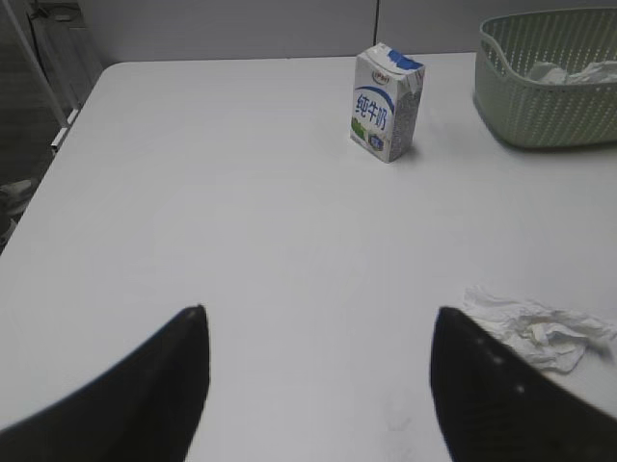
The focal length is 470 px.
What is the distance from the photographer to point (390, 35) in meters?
0.657

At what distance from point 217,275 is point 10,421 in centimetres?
18.0

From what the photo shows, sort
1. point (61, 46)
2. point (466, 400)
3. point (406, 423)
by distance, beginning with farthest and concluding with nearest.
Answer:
1. point (61, 46)
2. point (406, 423)
3. point (466, 400)

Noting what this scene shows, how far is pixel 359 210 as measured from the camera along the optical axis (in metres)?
0.473

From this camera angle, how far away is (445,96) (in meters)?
0.605

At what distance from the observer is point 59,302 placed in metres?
0.405

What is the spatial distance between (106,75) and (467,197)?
0.504 m

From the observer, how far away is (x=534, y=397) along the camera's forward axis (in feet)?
0.256

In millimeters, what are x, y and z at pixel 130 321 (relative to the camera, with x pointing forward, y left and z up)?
(391, 148, -86)

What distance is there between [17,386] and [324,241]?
0.269m

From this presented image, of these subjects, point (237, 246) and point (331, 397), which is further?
point (237, 246)

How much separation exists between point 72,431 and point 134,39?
67.4 centimetres

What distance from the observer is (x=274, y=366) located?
1.190 feet

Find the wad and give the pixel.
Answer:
(535,323)

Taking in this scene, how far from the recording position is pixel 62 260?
0.437 m

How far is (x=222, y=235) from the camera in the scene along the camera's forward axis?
1.489ft

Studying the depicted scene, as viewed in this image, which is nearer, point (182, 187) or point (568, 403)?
point (568, 403)

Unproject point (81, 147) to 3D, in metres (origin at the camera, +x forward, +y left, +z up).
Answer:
(0.548, 0.264, 0.080)
